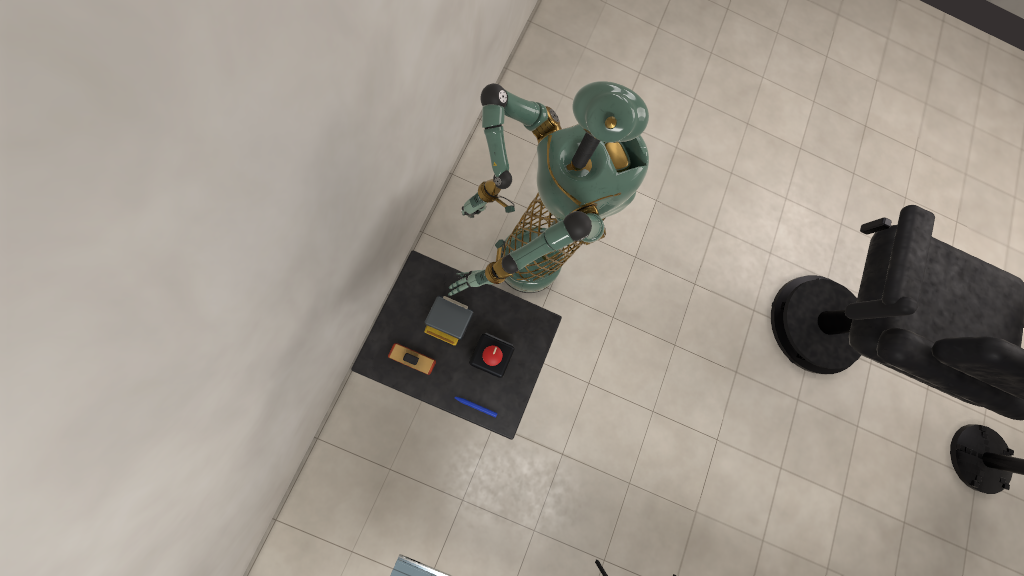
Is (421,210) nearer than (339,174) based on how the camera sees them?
No

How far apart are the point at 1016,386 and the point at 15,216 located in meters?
2.966

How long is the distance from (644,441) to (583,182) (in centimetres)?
185.9

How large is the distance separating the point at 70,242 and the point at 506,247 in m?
1.775

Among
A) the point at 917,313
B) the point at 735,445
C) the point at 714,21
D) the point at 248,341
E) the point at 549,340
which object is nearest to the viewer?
the point at 248,341

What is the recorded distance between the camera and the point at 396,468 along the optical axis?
211.3cm

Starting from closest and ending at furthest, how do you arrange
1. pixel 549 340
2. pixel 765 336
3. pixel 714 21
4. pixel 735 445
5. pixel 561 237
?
pixel 561 237, pixel 549 340, pixel 735 445, pixel 765 336, pixel 714 21

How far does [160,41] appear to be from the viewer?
55.7 cm

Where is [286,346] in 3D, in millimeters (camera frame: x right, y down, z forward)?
(-816, 212, 1336)

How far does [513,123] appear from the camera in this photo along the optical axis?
2.572 m

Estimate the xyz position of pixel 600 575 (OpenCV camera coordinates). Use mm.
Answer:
(511, 1661, 2133)

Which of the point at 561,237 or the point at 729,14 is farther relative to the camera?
the point at 729,14

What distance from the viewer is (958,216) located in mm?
2848

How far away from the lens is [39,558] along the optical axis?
2.417 ft

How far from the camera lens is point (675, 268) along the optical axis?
8.253 feet

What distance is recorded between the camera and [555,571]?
2.111m

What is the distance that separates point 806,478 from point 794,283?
1.267 m

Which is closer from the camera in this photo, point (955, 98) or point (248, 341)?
point (248, 341)

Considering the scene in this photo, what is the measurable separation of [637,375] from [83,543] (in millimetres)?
2335

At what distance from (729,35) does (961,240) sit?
93.03 inches

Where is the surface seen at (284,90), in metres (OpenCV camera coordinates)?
(-0.508, -0.441, 0.825)

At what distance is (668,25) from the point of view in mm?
2862

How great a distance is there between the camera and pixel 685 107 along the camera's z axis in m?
2.749
